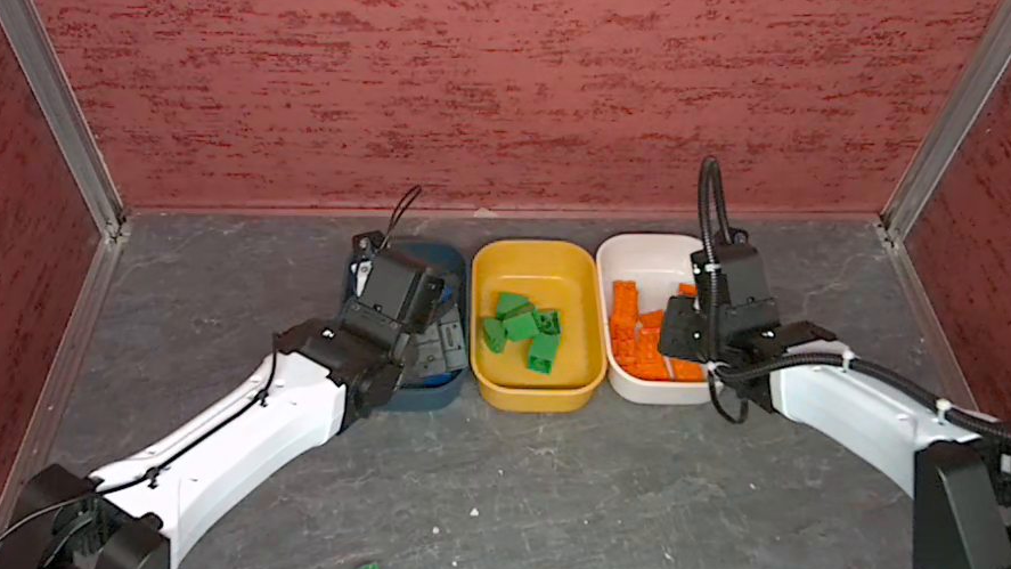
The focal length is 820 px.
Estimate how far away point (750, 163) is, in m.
1.189
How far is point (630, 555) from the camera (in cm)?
91.5
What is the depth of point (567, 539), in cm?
92.7
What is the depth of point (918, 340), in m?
1.111
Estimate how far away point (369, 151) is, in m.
1.181
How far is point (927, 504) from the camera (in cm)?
50.9
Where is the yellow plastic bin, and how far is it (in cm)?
(560, 277), 113.7 cm
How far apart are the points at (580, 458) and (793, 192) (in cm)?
55.8
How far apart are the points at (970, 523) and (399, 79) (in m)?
0.822
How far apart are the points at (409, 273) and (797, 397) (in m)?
0.326
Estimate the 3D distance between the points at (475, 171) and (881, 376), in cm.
71.3
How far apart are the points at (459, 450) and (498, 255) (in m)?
0.272
